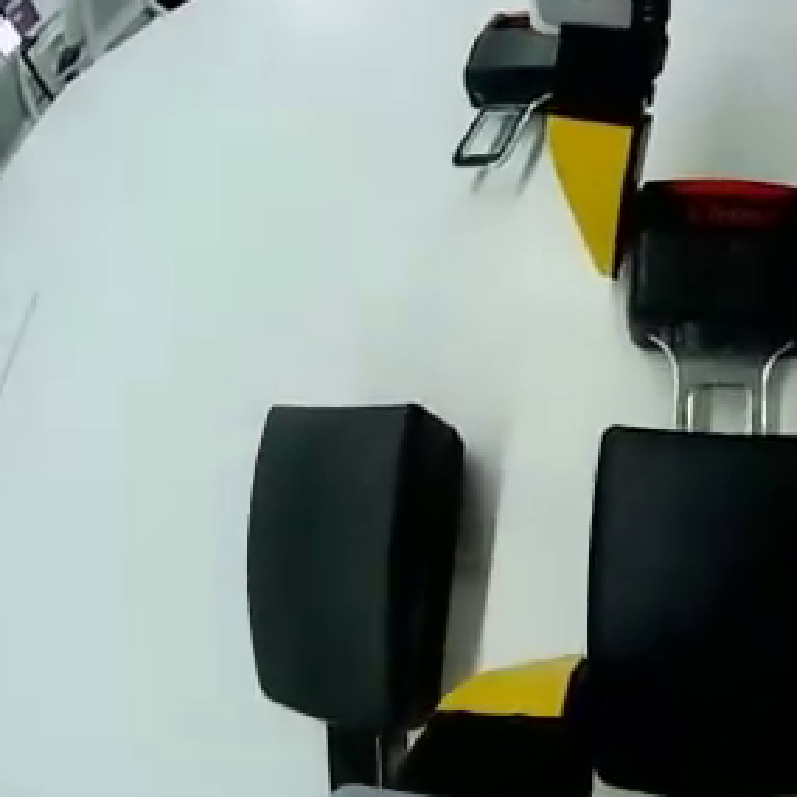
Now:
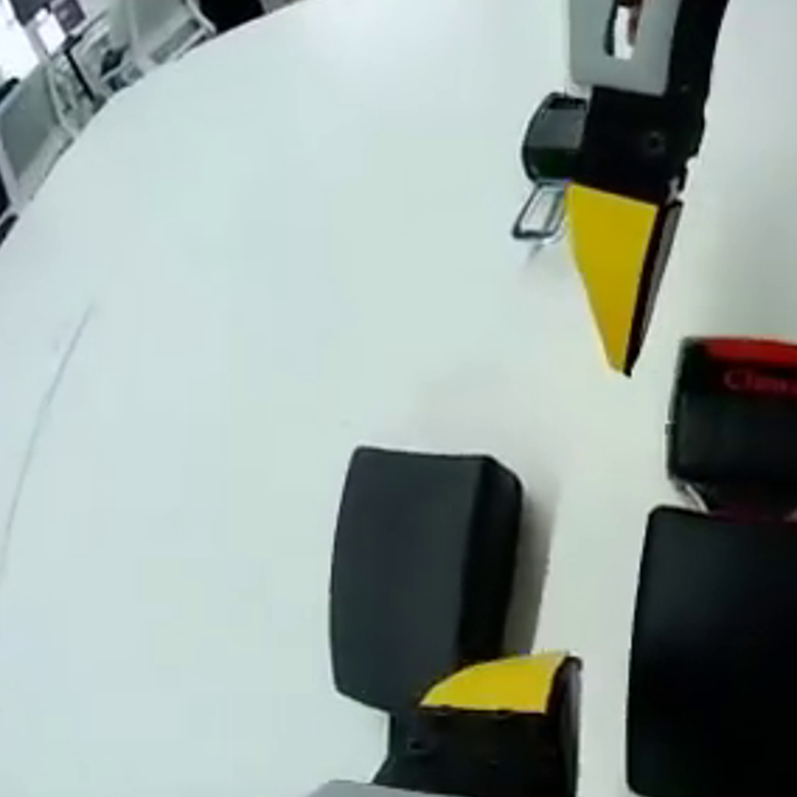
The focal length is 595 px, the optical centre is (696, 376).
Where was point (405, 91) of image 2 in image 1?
[347, 37]
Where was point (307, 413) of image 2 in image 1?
[237, 377]
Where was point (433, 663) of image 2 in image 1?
[365, 653]
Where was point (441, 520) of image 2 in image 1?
[365, 482]
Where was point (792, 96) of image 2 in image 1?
[760, 10]
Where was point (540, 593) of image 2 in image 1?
[488, 561]
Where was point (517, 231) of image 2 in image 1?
[459, 158]
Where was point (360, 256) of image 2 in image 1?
[295, 204]
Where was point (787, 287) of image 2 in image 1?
hidden
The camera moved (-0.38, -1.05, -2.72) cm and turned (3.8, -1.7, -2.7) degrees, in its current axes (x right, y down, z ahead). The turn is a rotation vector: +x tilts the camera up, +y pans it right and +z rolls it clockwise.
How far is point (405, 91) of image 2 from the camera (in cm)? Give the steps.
Match in image 1: (347, 37)
Lens distortion: too large to triangulate
Depth ≈ 29.4 cm
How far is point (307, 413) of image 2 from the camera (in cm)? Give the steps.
Match in image 1: (237, 377)
Lens distortion: too large to triangulate
Depth ≈ 18.8 cm
